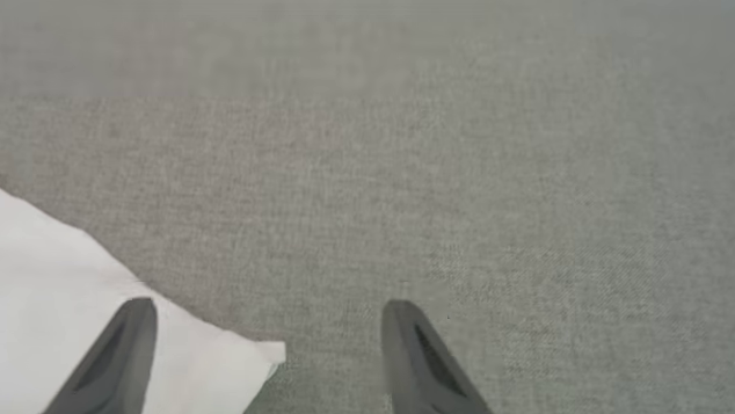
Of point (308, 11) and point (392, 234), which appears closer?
point (392, 234)

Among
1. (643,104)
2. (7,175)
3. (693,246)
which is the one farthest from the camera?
(643,104)

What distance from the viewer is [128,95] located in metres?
0.218

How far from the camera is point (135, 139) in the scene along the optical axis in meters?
0.204

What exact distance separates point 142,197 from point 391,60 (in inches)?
4.93

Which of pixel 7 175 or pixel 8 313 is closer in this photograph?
pixel 8 313

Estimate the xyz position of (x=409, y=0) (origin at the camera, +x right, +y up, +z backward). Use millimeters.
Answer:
(20, 100, -293)

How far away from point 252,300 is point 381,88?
11.2 centimetres

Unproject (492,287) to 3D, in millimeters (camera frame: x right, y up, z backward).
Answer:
(38, -26, -194)

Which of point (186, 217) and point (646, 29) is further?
point (646, 29)

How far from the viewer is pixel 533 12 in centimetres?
29.9

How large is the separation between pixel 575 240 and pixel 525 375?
0.056 m

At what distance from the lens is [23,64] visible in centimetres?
22.2

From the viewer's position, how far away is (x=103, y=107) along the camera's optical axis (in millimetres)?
212

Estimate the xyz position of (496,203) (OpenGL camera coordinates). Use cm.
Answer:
(4.4, 0.1, -21.5)

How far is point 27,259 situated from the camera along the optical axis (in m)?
0.152

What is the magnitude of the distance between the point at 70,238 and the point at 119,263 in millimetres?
17

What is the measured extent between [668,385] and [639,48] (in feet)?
0.556

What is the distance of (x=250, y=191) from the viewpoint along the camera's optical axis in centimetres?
19.8

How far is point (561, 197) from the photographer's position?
222 mm

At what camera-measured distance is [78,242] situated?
0.165m

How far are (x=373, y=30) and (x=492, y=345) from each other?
15.4 cm

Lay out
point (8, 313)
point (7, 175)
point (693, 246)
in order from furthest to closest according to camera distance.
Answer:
1. point (693, 246)
2. point (7, 175)
3. point (8, 313)
